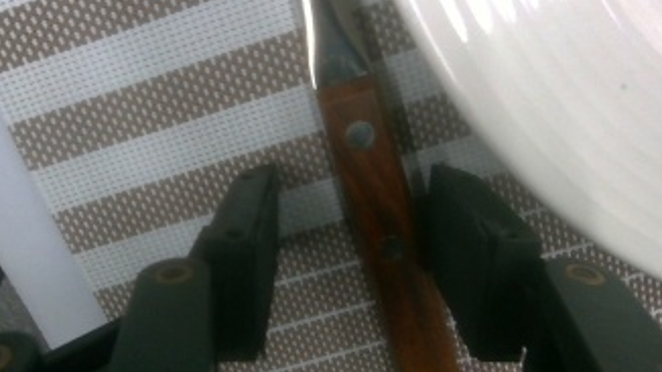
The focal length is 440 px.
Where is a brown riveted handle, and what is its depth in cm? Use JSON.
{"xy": [366, 161], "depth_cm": 9.0}
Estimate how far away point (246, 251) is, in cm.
6.7
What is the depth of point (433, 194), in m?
0.086
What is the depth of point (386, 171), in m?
0.086
